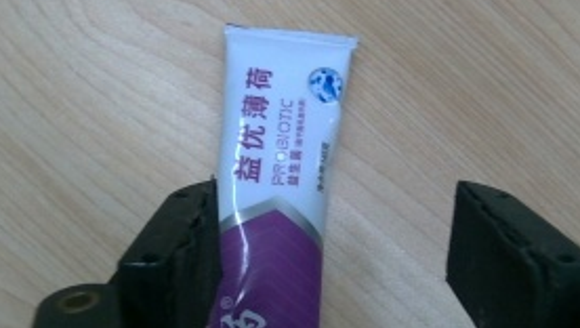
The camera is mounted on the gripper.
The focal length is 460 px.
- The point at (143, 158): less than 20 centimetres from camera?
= yes
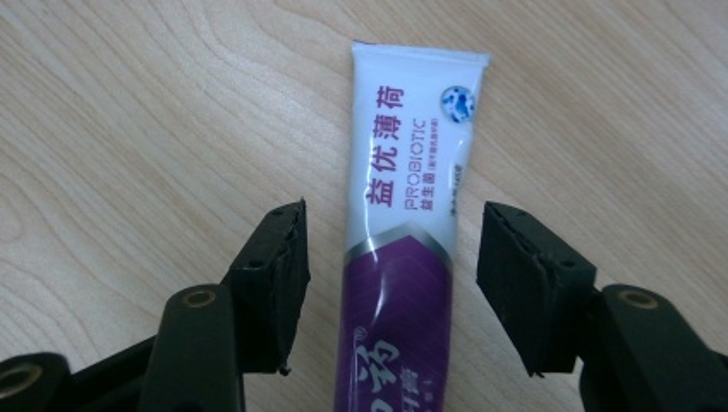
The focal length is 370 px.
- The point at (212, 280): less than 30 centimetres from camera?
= yes
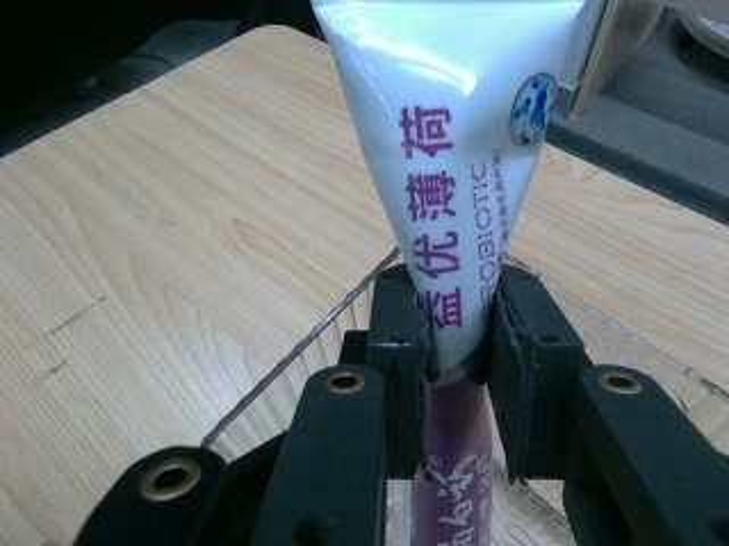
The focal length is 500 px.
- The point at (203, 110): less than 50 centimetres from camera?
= yes
